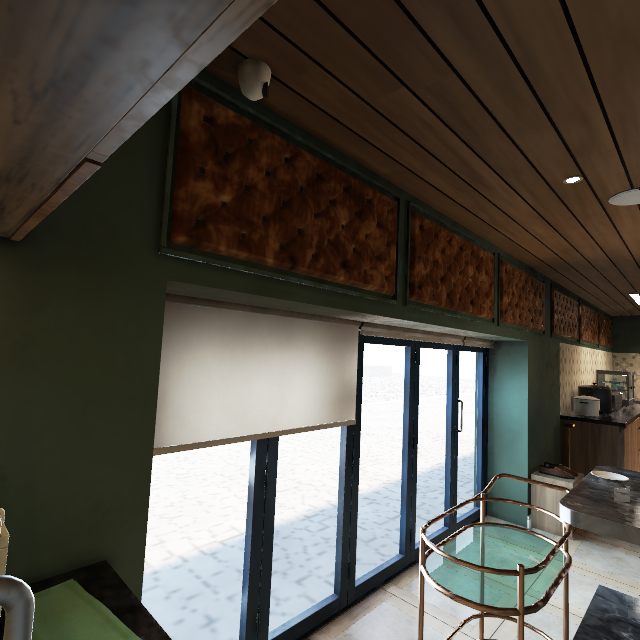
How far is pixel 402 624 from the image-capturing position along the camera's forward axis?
83.82 inches

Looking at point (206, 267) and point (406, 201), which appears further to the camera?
point (406, 201)

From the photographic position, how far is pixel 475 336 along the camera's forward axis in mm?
3272

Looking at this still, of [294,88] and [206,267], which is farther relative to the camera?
[294,88]

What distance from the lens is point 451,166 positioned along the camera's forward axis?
6.000ft

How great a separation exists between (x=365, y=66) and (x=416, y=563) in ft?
9.842

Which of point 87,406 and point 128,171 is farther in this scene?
point 128,171

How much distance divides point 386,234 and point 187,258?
1.075 meters

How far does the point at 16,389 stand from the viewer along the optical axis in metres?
0.898

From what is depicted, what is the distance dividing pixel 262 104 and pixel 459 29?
0.695 m

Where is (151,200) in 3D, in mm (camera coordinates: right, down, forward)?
(-488, -346, 1132)

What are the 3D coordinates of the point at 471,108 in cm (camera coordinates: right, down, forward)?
(54.2, -75.7, 139.9)

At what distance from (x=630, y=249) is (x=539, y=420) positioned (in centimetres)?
171.7

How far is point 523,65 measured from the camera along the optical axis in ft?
3.887

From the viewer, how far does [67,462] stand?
0.967 meters

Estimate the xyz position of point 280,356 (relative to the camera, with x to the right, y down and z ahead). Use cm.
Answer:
(-18.7, 17.3, 185.4)

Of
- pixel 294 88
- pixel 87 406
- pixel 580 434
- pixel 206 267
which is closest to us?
pixel 87 406

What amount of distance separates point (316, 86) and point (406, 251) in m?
1.014

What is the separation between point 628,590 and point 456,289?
227.1cm

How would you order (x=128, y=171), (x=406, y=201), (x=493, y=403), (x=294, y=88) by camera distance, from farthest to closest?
(x=493, y=403) > (x=406, y=201) > (x=294, y=88) > (x=128, y=171)

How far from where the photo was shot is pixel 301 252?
1520mm

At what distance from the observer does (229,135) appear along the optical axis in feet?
4.256

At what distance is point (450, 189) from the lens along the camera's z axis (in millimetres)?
2078
